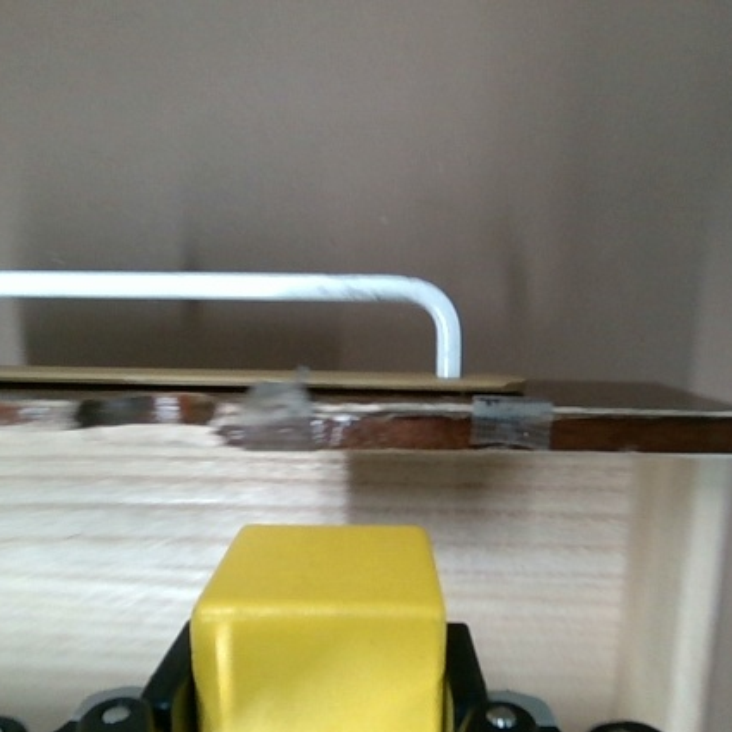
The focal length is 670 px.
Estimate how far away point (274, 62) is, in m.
0.326
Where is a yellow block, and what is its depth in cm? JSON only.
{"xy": [319, 624], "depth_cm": 12.1}
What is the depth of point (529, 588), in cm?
25.2
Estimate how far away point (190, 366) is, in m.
0.365
